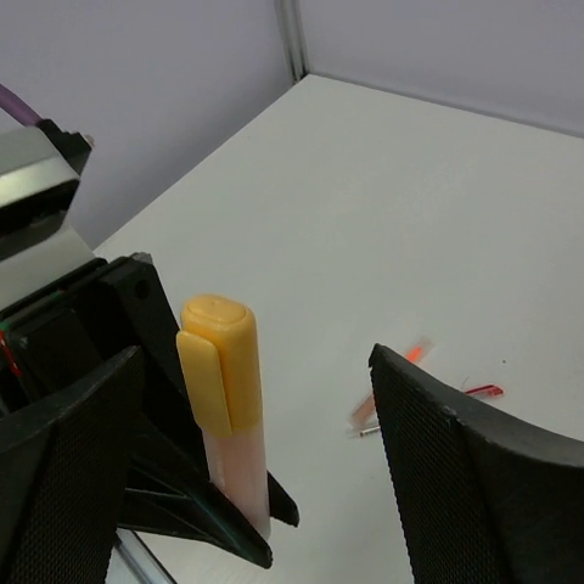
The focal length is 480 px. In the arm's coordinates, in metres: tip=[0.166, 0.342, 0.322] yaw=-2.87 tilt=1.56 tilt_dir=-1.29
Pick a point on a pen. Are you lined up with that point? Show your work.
Pen: pixel (217, 337)
Going straight down, the gripper lands at: (255, 359)
Gap right in the picture ≈ -0.005 m
Gap up in the picture ≈ -0.007 m (measured in the arm's xy plane; from this camera angle, the point appears above the landing spot)
Picture right, in the arm's axes = (cos(yaw), sin(yaw)) = (cos(-2.87), sin(-2.87)) = (-0.963, -0.268)
Picture up, in the arm's axes = (-sin(yaw), cos(yaw)) = (0.268, -0.963)
Move = gap right * picture right + gap up * picture up = -0.005 * (-0.963, -0.268) + (-0.007) * (0.268, -0.963) = (0.003, 0.008) m
Goal = tip + move = (0.166, 0.342) + (0.003, 0.008) = (0.169, 0.350) m
Length of the move = sqrt(0.003^2 + 0.008^2) = 0.009 m
Lined up (within 0.02 m)? 0.009 < 0.02, so yes
